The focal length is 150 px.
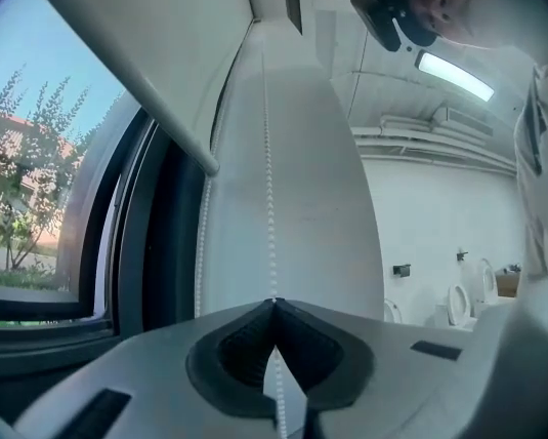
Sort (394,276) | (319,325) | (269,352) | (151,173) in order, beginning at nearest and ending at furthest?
(319,325) → (269,352) → (151,173) → (394,276)

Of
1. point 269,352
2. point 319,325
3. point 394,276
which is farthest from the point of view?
point 394,276

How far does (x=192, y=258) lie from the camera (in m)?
0.176

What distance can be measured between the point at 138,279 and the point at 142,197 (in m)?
0.094

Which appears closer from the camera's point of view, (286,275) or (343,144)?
(286,275)

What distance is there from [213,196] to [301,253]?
0.141m

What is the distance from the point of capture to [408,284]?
1326 millimetres

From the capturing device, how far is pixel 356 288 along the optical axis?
145mm

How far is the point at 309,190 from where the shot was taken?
7.28 inches

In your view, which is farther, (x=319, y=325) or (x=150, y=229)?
(x=150, y=229)

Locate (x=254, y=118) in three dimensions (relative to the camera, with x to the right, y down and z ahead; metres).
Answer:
(-0.032, -0.173, 0.238)

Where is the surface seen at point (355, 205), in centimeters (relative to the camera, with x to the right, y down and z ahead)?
(9.6, -1.7, 17.0)

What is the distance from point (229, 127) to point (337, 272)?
0.899 feet

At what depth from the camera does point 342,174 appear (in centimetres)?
18.4

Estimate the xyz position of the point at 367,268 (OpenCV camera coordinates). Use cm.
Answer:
(10.1, 5.2, 14.9)

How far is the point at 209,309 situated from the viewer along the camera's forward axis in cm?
16.4

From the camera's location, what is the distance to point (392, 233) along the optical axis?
152.4 cm

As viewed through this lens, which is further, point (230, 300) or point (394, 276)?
point (394, 276)

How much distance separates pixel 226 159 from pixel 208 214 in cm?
8.9

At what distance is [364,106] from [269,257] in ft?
6.986

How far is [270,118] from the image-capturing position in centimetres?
23.2

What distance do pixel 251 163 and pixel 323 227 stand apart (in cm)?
13.0

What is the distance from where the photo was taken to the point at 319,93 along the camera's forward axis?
23.6 centimetres
